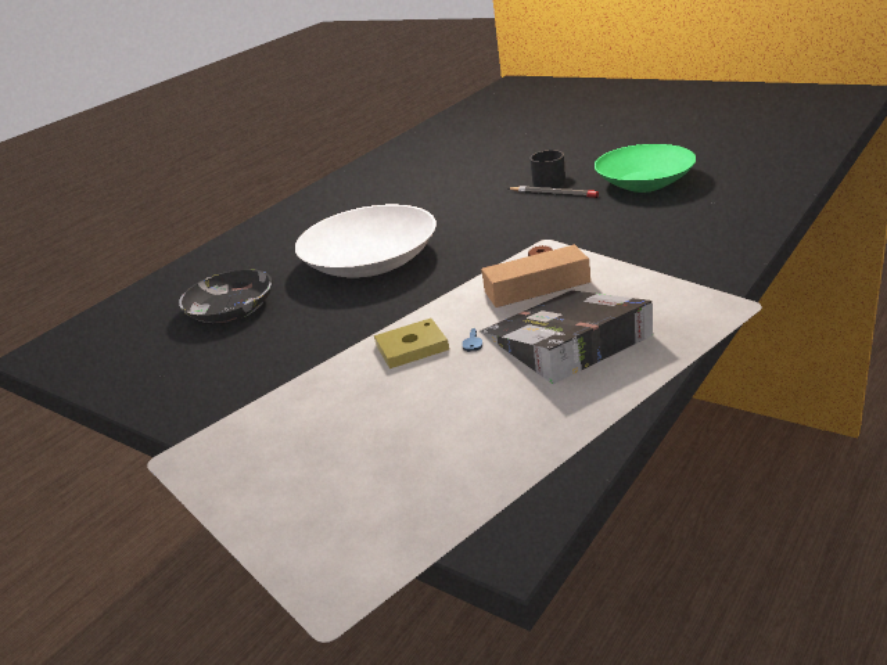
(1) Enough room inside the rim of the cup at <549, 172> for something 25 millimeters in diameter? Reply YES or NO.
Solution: YES
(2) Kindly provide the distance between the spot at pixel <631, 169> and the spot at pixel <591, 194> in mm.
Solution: about 87 millimeters
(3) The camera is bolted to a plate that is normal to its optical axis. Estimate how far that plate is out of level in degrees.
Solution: about 59 deg
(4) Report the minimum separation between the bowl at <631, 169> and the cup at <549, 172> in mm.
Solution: about 46 millimeters
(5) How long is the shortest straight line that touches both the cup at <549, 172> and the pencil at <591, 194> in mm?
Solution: about 11 millimeters
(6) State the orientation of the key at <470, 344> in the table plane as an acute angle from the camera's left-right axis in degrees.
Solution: about 85 deg
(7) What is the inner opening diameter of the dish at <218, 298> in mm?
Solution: about 104 millimeters
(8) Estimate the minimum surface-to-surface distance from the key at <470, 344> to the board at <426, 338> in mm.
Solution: about 13 millimeters
